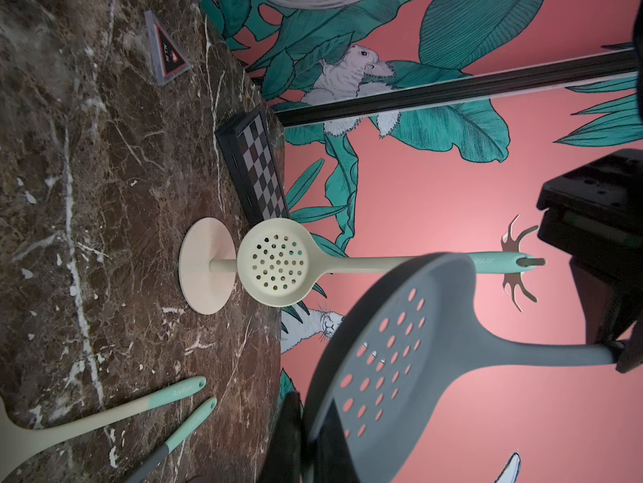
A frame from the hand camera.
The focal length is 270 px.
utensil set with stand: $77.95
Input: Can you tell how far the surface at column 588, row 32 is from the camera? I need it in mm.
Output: roughly 549mm
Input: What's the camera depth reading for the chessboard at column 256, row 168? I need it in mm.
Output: roughly 492mm
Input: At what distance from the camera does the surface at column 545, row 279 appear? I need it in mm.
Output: roughly 629mm
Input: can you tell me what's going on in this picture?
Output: a gripper is holding a grey skimmer near a utensil stand with a cream skimmer hanging on it, on a dark marble surface in front of pink wallpaper with green leaves and white birds.
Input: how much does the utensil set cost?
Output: $77.95
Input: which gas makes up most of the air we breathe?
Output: nitrogen
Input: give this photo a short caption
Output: kitchen skimmers by a tropical pink wall
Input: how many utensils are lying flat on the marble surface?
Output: there are two lying there.
